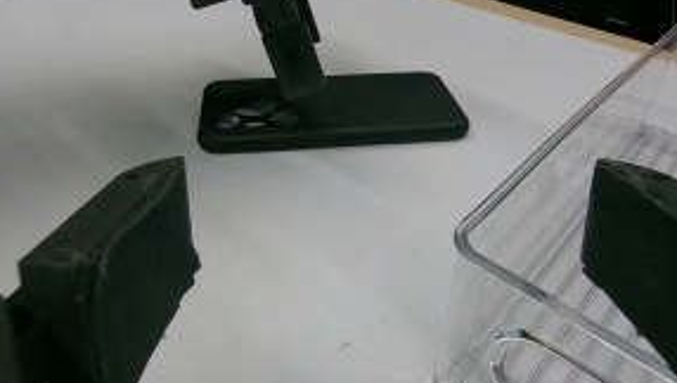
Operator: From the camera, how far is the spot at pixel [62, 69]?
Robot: 0.374 m.
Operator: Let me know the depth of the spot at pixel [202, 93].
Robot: 0.353 m.
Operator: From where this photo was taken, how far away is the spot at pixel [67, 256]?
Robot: 0.061 m.
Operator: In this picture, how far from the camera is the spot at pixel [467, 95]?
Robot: 0.359 m.
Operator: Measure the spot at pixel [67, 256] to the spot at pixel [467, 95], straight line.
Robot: 0.331 m.
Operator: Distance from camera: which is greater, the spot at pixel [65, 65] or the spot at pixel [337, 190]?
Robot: The spot at pixel [65, 65].
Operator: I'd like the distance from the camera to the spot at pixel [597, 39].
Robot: 0.505 m.
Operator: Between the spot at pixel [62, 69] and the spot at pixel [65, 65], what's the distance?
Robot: 0.009 m.
